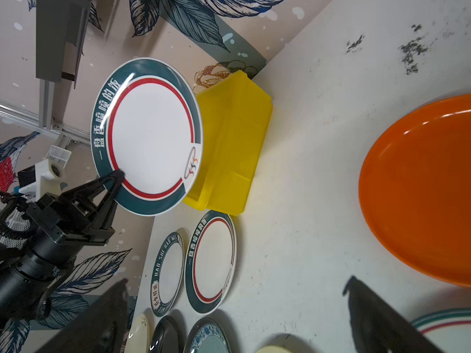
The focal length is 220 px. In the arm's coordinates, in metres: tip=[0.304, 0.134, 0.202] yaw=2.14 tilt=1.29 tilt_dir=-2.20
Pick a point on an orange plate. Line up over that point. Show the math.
Orange plate: pixel (455, 190)
Where the gripper would land: (407, 315)
Error right in the image ≈ 0.075 m
Error up in the image ≈ 0.082 m
Image right, in the arm's axes = (cos(yaw), sin(yaw)) = (cos(2.14), sin(2.14)) = (-0.539, 0.842)
Image up, in the arm's axes = (-sin(yaw), cos(yaw)) = (-0.842, -0.539)
Move = error right × image right + error up × image up = 0.075 × (-0.539, 0.842) + 0.082 × (-0.842, -0.539) = (-0.109, 0.019) m
Goal = tip + move = (0.304, 0.134) + (-0.109, 0.019) = (0.195, 0.153) m
Distance to move = √((-0.109)² + 0.019²) = 0.111 m
Already lined up (within 0.02 m)? 0.111 ≥ 0.02, so no
